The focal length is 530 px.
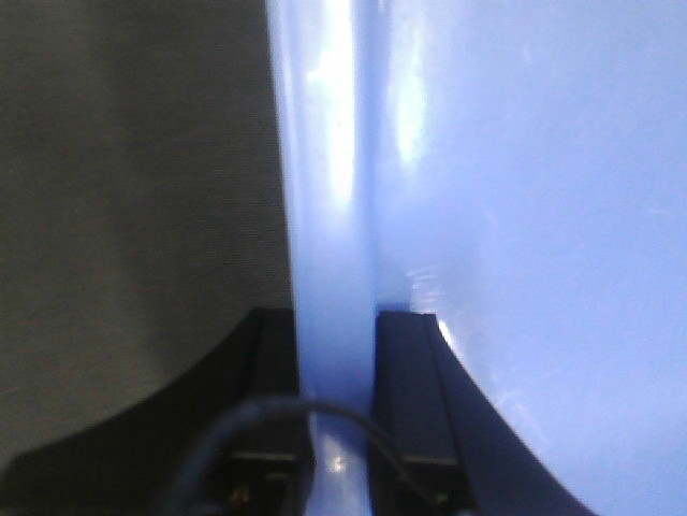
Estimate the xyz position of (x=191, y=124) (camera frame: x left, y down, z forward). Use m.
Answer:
(0.073, -0.058, 0.280)

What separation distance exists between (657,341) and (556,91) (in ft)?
0.256

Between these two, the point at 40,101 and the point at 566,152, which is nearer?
the point at 566,152

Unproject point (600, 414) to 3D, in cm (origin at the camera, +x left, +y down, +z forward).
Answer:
(-7.6, 5.1, 15.1)

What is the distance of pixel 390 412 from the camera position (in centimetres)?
8.0

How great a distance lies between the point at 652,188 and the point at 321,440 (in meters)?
0.097

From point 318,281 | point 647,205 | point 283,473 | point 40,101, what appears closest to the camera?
point 283,473

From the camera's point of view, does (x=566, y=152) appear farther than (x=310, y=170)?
Yes

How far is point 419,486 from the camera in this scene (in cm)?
7.0

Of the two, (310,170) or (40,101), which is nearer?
(310,170)

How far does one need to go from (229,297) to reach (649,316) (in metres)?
0.198

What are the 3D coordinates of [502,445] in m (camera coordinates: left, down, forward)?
(-0.024, 0.029, 0.073)

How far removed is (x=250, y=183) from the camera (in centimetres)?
27.8

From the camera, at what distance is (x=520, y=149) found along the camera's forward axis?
0.380ft

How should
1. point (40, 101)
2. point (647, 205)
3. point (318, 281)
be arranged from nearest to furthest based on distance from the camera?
point (318, 281) < point (647, 205) < point (40, 101)

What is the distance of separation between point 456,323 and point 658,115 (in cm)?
6.7

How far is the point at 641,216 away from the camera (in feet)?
0.423

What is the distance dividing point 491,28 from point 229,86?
0.187 meters

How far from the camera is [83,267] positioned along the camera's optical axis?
27.7 cm

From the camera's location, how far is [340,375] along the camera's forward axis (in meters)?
0.096

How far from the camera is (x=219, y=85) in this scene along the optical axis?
0.277 m

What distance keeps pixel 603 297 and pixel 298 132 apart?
0.094 metres

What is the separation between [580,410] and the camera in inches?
5.94
